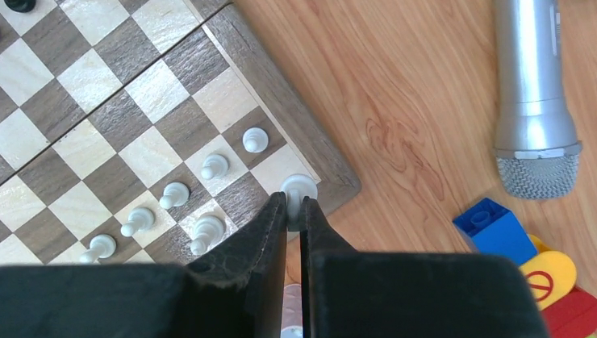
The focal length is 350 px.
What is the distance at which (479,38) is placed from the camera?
23.2 cm

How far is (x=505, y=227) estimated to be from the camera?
22.6 centimetres

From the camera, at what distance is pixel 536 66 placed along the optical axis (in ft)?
0.667

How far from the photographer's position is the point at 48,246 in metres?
0.238

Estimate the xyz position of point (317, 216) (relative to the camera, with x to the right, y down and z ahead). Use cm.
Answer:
(0.6, 1.6, 11.5)

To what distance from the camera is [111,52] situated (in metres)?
0.212

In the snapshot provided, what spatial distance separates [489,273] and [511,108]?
0.222m

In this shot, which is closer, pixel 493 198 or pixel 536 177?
pixel 536 177

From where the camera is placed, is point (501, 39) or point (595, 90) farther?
point (595, 90)

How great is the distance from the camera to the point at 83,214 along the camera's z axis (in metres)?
0.233

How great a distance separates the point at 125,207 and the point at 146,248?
3.1 cm

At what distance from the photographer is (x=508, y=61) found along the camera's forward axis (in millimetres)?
214

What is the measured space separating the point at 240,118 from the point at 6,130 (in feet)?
0.488

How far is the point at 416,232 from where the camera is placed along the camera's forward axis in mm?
261

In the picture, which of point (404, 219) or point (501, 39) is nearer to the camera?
point (501, 39)

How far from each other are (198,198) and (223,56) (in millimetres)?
92

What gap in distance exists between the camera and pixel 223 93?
216 mm

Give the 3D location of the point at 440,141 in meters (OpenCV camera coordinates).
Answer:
(0.103, -0.020, 0.247)

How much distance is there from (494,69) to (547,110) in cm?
4.9

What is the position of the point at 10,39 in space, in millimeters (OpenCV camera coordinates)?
(-174, -78, 211)

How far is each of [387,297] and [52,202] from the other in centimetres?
26.3
